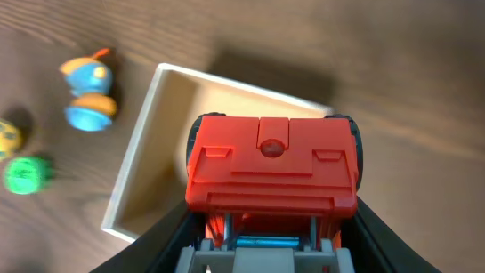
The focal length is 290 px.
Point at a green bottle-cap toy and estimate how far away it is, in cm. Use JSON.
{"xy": [28, 173], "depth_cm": 40.4}
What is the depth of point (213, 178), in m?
0.08
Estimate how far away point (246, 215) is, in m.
0.08
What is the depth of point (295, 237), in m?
0.08
